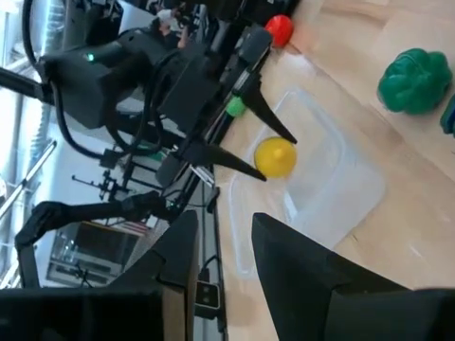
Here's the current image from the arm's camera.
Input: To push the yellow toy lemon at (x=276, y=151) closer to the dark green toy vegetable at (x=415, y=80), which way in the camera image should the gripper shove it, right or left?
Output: right
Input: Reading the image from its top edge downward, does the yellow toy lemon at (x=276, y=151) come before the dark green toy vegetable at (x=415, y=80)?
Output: no
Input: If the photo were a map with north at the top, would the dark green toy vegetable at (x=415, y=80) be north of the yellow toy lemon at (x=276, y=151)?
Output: yes
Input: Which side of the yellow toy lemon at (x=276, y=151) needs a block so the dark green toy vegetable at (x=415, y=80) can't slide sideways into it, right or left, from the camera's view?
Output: right
